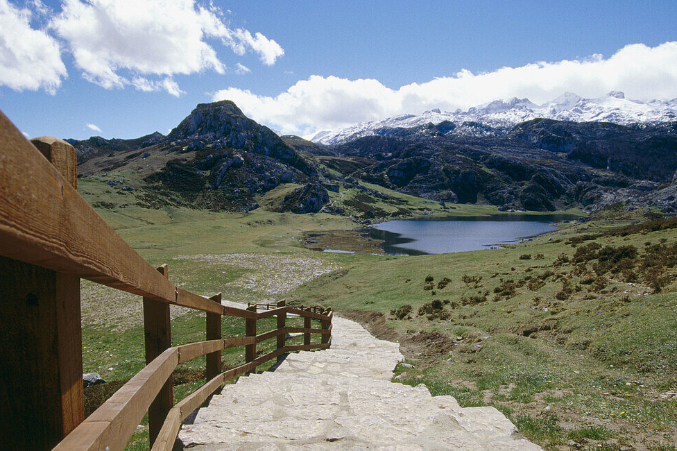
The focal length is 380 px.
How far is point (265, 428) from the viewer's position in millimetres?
4929

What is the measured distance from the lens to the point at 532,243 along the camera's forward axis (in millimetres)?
48060

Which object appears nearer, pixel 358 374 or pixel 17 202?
pixel 17 202

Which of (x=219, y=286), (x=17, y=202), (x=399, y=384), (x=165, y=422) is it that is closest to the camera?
(x=17, y=202)

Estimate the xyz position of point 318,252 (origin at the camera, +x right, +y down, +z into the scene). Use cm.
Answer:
(-404, 540, 7450)

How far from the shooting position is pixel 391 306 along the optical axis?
24.7 metres

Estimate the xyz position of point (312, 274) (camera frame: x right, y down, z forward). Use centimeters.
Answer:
(-326, 621, 4723)

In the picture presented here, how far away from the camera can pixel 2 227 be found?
1.21 meters

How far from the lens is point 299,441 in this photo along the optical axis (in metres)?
4.64

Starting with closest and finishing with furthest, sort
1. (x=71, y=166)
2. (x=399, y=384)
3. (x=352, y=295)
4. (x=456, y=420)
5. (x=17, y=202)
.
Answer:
(x=17, y=202) < (x=71, y=166) < (x=456, y=420) < (x=399, y=384) < (x=352, y=295)

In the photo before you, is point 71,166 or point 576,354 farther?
point 576,354

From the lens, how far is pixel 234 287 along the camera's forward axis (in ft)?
131

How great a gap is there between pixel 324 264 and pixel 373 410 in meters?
47.9

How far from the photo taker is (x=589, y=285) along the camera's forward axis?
18594mm

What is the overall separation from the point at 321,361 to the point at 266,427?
20.8 ft

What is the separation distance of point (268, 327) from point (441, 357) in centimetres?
1284

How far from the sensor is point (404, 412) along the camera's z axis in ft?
19.2

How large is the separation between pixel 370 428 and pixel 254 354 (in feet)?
13.3

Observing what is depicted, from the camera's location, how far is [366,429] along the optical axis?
16.7 ft

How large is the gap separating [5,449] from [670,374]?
11.2 m

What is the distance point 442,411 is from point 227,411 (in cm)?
326

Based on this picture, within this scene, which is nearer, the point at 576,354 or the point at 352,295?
the point at 576,354

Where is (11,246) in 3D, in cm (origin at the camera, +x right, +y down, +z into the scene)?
(-119, 8, 137)
